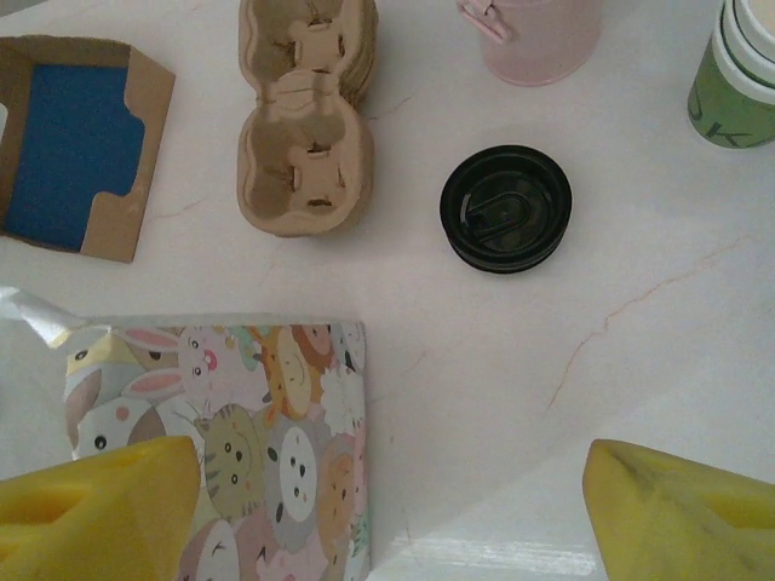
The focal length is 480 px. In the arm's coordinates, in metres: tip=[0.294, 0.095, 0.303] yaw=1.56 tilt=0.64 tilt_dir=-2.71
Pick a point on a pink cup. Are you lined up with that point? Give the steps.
Pink cup: pixel (537, 41)
Spot straight below the gripper: (504, 371)
Offset right in the image: about 0.033 m
Offset up in the image: about 0.224 m
Image right, in the arm's axes = (cos(yaw), sin(yaw)) = (cos(1.56), sin(1.56)) = (0.011, 1.000)
Image up, in the arm's axes = (-sin(yaw), cos(yaw)) = (-1.000, 0.011)
Move = offset right * image right + offset up * image up = 0.033 * (0.011, 1.000) + 0.224 * (-1.000, 0.011) = (-0.224, 0.035) m
Goal = tip + move = (0.294, 0.095) + (-0.224, 0.035) = (0.070, 0.130) m
Distance to move = sqrt((-0.224)^2 + 0.035^2) = 0.227 m
Lined up (within 0.02 m)? 0.227 >= 0.02, so no
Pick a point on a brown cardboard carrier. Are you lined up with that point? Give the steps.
Brown cardboard carrier: pixel (308, 51)
Spot straight below the gripper: (504, 371)
Offset right in the image: about -0.152 m
Offset up in the image: about 0.268 m
Image right, in the arm's axes = (cos(yaw), sin(yaw)) = (cos(1.56), sin(1.56)) = (0.011, 1.000)
Image up, in the arm's axes = (-sin(yaw), cos(yaw)) = (-1.000, 0.011)
Move = offset right * image right + offset up * image up = -0.152 * (0.011, 1.000) + 0.268 * (-1.000, 0.011) = (-0.270, -0.149) m
Goal = tip + move = (0.294, 0.095) + (-0.270, -0.149) = (0.024, -0.054) m
Distance to move = sqrt((-0.270)^2 + (-0.149)^2) = 0.308 m
Lined up (within 0.02 m)? 0.308 >= 0.02, so no
